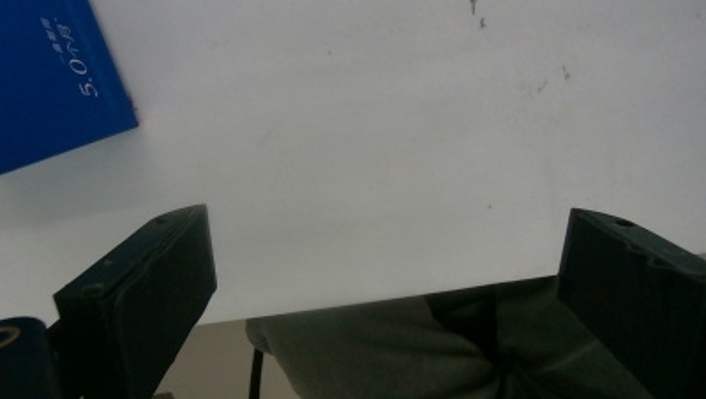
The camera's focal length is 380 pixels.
Seen from the camera, of the blue box at 39,71 and the surface at 150,71 the further one is the surface at 150,71.
The image puts the surface at 507,233 at a depth of 9in.
The surface at 221,228 lies at roughly 9in from the camera.
The camera's distance to the surface at 424,92 comes out to 8in.
Judging by eye, the surface at 336,248 is 9in from the camera.
Subtracting the depth of the surface at 382,143 from that of the surface at 443,339 gives 6in.
The straight-line distance between the surface at 443,339 and the blue box at 39,71 is 14in.
